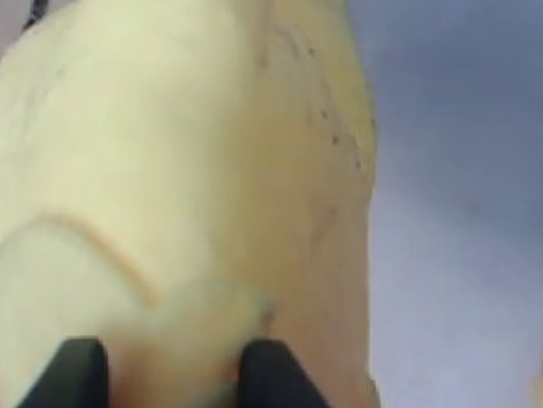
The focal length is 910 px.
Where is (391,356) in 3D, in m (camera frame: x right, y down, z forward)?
(0.036, 0.046, 0.289)

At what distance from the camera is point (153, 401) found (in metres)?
0.10

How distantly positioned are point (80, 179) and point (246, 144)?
2.2cm

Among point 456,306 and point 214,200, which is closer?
point 214,200

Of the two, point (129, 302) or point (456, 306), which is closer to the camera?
point (129, 302)

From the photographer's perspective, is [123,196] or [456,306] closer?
[123,196]

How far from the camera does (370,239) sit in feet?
1.01

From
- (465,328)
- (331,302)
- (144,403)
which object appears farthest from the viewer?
(465,328)

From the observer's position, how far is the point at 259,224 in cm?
11.8

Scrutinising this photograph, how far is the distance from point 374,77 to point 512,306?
0.310 ft

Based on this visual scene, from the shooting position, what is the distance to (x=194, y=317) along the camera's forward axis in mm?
109

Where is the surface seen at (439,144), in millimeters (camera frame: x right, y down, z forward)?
(56, -20, 318)

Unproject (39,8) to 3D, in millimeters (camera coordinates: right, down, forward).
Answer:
(-84, -71, 325)

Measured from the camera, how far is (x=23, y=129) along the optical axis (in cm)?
12.9

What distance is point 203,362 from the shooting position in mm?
107

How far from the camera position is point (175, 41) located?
11.7 cm

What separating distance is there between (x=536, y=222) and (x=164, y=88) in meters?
0.21

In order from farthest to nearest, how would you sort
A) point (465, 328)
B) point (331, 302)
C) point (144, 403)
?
point (465, 328)
point (331, 302)
point (144, 403)

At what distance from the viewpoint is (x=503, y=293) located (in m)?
0.29

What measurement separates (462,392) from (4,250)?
190 mm

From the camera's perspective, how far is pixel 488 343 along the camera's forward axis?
0.940 ft
